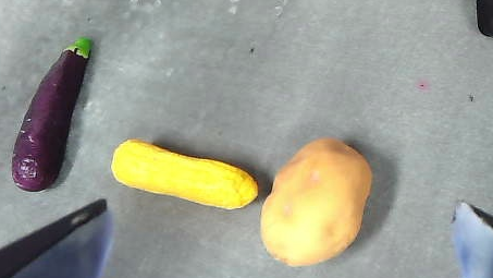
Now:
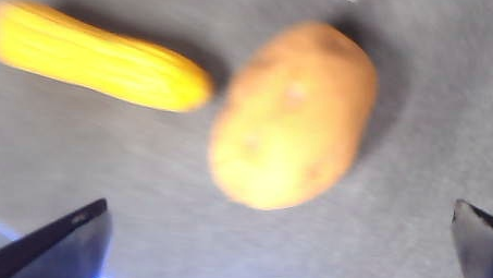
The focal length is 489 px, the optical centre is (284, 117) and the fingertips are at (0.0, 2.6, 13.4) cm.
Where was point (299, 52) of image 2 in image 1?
[316, 151]
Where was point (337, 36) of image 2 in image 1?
[343, 145]
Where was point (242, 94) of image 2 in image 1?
[281, 181]
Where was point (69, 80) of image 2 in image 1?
[161, 191]
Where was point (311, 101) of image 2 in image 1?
[325, 180]
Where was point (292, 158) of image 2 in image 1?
[314, 218]
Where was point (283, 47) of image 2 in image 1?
[306, 150]
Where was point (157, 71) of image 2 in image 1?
[223, 177]
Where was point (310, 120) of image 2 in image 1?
[324, 191]
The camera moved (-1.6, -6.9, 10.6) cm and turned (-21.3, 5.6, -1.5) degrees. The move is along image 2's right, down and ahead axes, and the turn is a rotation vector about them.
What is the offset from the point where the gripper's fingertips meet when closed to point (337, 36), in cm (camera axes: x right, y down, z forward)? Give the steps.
Match in image 1: (343, 145)
Lens distortion: small
With the camera's turn undone = (343, 145) rotated by (21.3, -5.6, 1.5) degrees = (298, -41)
Shift in y = -41 - 36 = -77 px
Pixels from centre = -41 - 117 = -158 px
Depth = (focal length * move down - pixels from centre * move ahead) / shift = (489 * (-6.9) - (-158) * 10.6) / (-77) = (-3374.1 - (-1674.8)) / (-77) = -1699.3 / (-77) = 22.1 cm
Right of the camera = (x - centre x) * depth / focal length = (337 - 284) * 22.1 / 489 = 2.4 cm
Down from the camera = (y - centre y) * depth / focal length = (36 - 117) * 22.1 / 489 = -3.7 cm
Offset = (right, down, depth) - fingertips = (2.4, -3.7, 22.1) - (0.0, 2.6, 13.4) = (2.4, -6.3, 8.7) cm
Between the fingers? no
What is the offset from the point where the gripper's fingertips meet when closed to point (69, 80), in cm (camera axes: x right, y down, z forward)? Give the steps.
Match in image 1: (161, 191)
Lens distortion: small
With the camera's turn undone = (161, 191) rotated by (21.3, -5.6, 1.5) degrees = (106, 2)
Shift in y = 2 - 80 = -78 px
Pixels from centre = 2 - 117 = -115 px
Depth = (focal length * move down - pixels from centre * move ahead) / shift = (489 * (-6.9) - (-115) * 10.6) / (-78) = (-3374.1 - (-1219)) / (-78) = -2155.1 / (-78) = 27.6 cm
Right of the camera = (x - centre x) * depth / focal length = (69 - 284) * 27.6 / 489 = -12.1 cm
Down from the camera = (y - centre y) * depth / focal length = (80 - 117) * 27.6 / 489 = -2.1 cm
Offset = (right, down, depth) - fingertips = (-12.1, -2.1, 27.6) - (0.0, 2.6, 13.4) = (-12.1, -4.7, 14.2) cm
Between the fingers? no
